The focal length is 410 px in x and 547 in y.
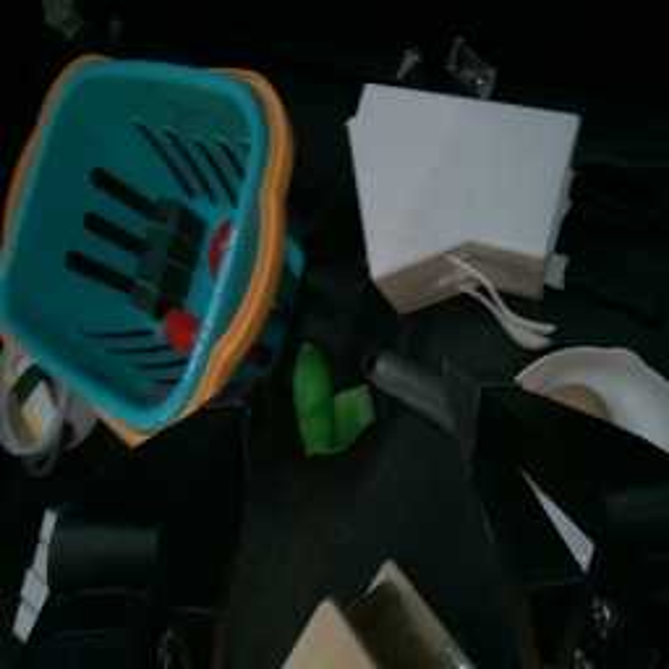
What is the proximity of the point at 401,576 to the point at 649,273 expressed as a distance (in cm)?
21.6

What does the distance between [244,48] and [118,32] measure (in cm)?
24.1

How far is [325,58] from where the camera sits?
393 mm

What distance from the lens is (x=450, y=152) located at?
25.8 cm

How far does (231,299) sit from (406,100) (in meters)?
0.155

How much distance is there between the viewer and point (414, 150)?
27.0 cm

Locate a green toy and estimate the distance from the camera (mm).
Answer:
[325, 408], 322 mm

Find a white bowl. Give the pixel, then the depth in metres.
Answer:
[615,393], 0.246 metres

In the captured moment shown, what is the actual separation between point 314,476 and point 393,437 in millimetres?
71

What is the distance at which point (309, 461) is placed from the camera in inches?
13.33

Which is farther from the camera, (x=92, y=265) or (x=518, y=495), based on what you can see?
(x=92, y=265)

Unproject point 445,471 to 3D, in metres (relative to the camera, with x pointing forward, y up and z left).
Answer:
(0.287, -0.071, -0.078)

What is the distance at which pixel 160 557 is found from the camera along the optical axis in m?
0.072

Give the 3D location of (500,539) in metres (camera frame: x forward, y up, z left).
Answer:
(0.112, -0.042, -0.046)

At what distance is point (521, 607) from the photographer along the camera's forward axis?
0.339 feet

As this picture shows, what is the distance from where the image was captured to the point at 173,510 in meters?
0.077

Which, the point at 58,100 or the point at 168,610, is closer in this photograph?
the point at 168,610

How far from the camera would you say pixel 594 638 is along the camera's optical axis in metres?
0.077

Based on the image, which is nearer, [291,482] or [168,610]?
[168,610]
